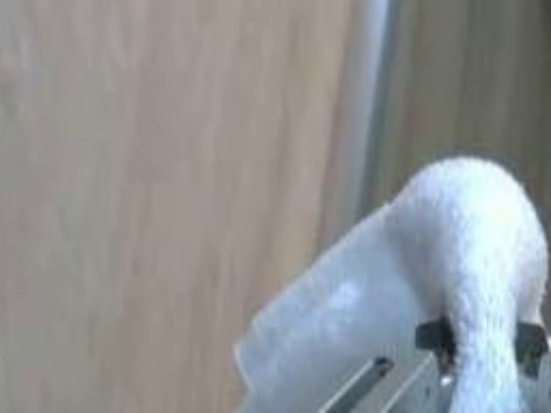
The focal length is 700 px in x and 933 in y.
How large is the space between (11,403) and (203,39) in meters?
0.217

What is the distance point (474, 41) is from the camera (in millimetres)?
719

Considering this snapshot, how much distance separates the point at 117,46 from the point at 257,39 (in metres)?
0.131

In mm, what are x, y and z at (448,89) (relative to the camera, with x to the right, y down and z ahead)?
(182, -92, 721)

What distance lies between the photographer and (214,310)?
589 mm

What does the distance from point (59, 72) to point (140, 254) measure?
0.375 ft

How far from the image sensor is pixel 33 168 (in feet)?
1.517

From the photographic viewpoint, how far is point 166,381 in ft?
1.836

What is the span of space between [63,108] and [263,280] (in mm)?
218

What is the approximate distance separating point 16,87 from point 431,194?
0.313m

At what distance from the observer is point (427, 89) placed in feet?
2.401

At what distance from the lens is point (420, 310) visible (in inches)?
7.88

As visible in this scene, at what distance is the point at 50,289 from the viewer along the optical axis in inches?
18.92

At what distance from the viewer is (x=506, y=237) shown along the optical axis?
191 millimetres

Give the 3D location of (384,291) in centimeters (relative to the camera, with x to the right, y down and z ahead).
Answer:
(3.2, 1.9, 20.6)

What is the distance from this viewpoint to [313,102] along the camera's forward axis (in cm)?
64.9

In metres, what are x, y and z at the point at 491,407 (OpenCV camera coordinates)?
(0.052, 0.036, 0.165)

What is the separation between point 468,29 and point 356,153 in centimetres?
15.8
